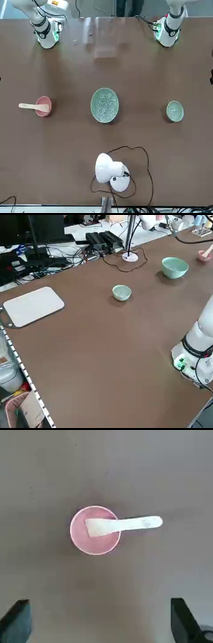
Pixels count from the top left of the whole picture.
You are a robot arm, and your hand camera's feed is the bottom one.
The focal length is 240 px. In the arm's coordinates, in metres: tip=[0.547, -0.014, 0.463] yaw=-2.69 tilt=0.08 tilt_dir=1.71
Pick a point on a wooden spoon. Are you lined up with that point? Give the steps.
Wooden spoon: pixel (139, 523)
Spot straight below the gripper: (117, 504)
Gap right in the image: about 0.051 m
Gap up in the image: about -0.029 m
Image right, in the arm's axes = (cos(yaw), sin(yaw)) = (cos(-2.69), sin(-2.69)) = (-0.900, -0.436)
Image up, in the arm's axes = (-sin(yaw), cos(yaw)) = (0.436, -0.900)
Move = gap right * image right + gap up * image up = 0.051 * (-0.900, -0.436) + (-0.029) * (0.436, -0.900) = (-0.059, 0.004) m
Goal = tip + move = (0.547, -0.014) + (-0.059, 0.004) = (0.488, -0.010) m
Length of the move = sqrt((-0.059)^2 + 0.004^2) = 0.059 m
Lined up (within 0.02 m)? 0.059 >= 0.02, so no
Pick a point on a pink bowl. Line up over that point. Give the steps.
Pink bowl: pixel (80, 540)
Spot straight below the gripper: (117, 504)
Gap right in the image: about -0.092 m
Gap up in the image: about -0.083 m
Image right, in the arm's axes = (cos(yaw), sin(yaw)) = (cos(-2.69), sin(-2.69)) = (-0.900, -0.436)
Image up, in the arm's axes = (-sin(yaw), cos(yaw)) = (0.436, -0.900)
Move = gap right * image right + gap up * image up = -0.092 * (-0.900, -0.436) + (-0.083) * (0.436, -0.900) = (0.047, 0.115) m
Goal = tip + move = (0.547, -0.014) + (0.047, 0.115) = (0.594, 0.101) m
Length of the move = sqrt(0.047^2 + 0.115^2) = 0.124 m
Lined up before moving (within 0.02 m)? 0.124 >= 0.02, so no
